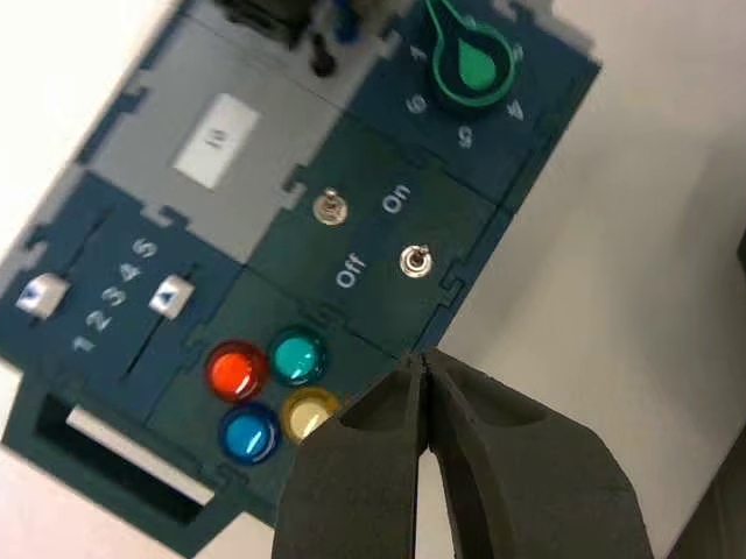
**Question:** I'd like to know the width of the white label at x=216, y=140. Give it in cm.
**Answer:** approx. 2.7 centimeters

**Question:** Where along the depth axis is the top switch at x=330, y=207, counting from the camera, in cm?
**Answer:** approx. 27.2 centimeters

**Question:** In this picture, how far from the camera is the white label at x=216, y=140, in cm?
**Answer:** approx. 27.3 centimeters

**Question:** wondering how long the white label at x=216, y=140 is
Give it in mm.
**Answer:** approx. 50 millimeters

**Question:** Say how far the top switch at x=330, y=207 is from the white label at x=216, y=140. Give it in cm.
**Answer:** approx. 7.2 centimeters

